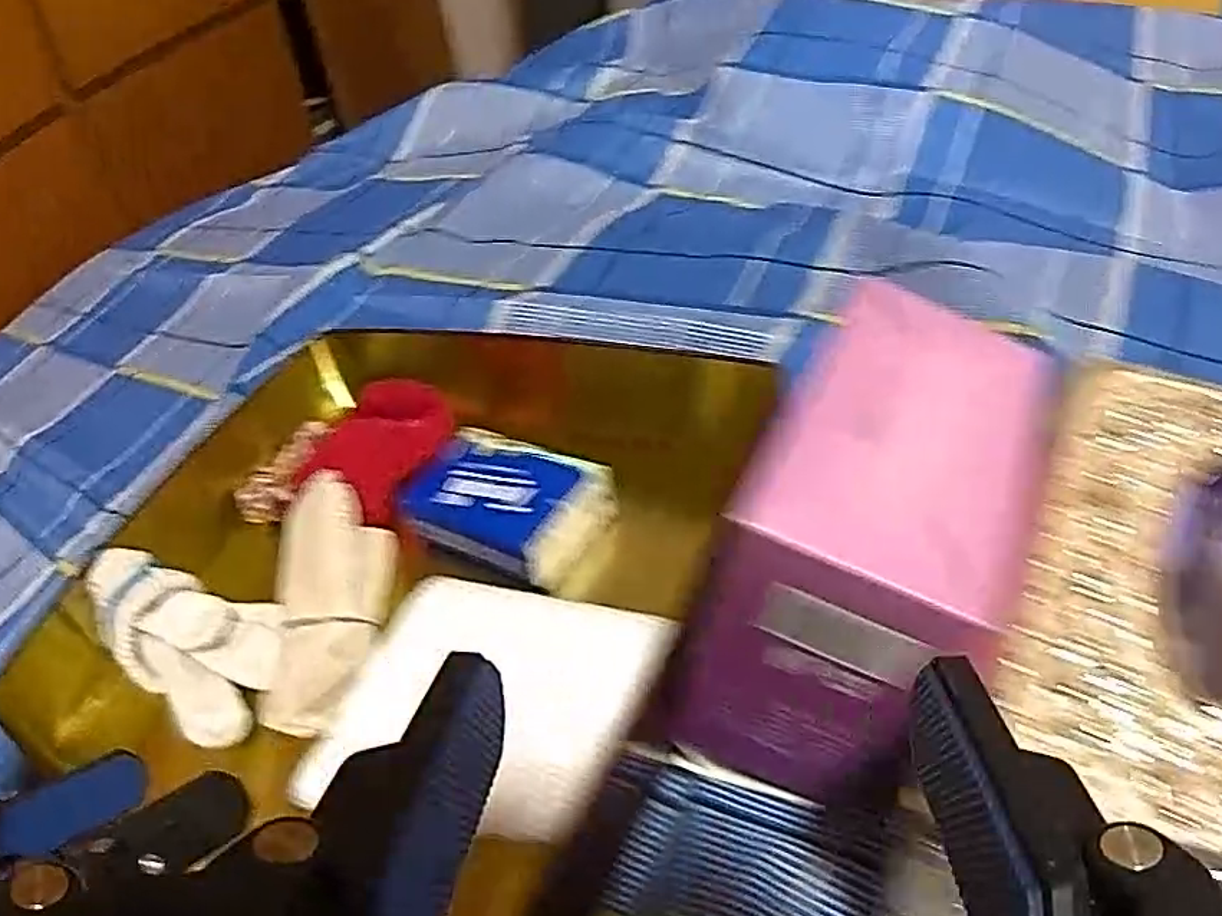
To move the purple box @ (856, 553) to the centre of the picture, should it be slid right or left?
Left.
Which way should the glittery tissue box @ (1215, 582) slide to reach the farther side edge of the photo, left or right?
Left.
